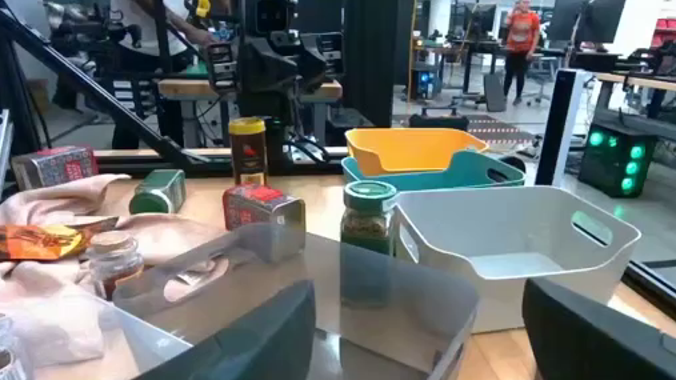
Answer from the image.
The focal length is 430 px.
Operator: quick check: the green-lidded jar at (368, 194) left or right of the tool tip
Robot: left
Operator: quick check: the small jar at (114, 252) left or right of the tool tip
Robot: left
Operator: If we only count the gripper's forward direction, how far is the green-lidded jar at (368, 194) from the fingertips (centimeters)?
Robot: 24.6 centimeters
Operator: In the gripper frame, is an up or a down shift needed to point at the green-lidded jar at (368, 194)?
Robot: down
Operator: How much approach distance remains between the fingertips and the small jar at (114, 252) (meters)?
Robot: 0.237 meters
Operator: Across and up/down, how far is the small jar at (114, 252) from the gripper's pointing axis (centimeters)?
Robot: left 23.5 centimeters, then down 9.3 centimeters
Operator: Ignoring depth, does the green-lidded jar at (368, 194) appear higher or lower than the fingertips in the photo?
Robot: higher
